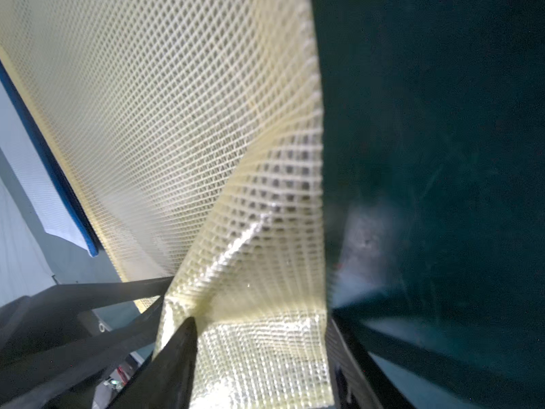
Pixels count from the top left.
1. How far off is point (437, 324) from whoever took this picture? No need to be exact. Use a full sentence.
By my estimate, point (437, 324) is 3 inches from the camera.
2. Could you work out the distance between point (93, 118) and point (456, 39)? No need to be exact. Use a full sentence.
The distance of point (93, 118) from point (456, 39) is about 6 inches.
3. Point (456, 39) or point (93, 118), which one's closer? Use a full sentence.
Comparing point (93, 118) with point (456, 39), the nearer to the camera is point (456, 39).
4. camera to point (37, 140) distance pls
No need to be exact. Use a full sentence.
In camera coordinates, point (37, 140) has a depth of 7 inches.
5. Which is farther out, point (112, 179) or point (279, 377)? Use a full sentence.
Of the pair point (112, 179) and point (279, 377), the one farther out is point (112, 179).
